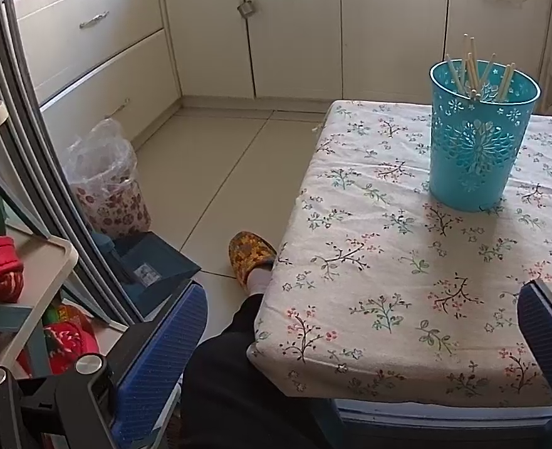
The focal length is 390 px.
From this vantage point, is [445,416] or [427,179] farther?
[445,416]

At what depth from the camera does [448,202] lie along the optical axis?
1.455 feet

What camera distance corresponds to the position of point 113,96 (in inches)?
49.16

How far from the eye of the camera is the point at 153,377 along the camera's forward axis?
87 millimetres

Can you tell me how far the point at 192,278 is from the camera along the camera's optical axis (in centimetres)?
99.0

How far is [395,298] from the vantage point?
1.184 ft

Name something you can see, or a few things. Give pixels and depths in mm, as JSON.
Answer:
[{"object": "plastic bag", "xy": [109, 175], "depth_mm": 941}, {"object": "turquoise perforated holder", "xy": [479, 144], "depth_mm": 361}, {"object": "floral-cloth table", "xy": [395, 269], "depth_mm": 389}]

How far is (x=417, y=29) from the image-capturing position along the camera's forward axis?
3.691 ft

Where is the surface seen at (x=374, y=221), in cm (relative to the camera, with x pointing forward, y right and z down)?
(44.6, 11.5, -0.3)

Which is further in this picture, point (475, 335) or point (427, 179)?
point (427, 179)

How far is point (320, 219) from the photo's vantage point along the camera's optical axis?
460mm

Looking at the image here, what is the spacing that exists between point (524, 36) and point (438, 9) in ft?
1.037

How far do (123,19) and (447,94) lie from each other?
1274 mm

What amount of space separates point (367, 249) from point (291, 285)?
95 millimetres

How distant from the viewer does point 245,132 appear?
58.78 inches

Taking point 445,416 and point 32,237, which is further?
point 445,416

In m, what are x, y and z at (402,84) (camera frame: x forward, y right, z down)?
(1.289, 0.453, -0.511)

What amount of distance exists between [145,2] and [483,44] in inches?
50.27
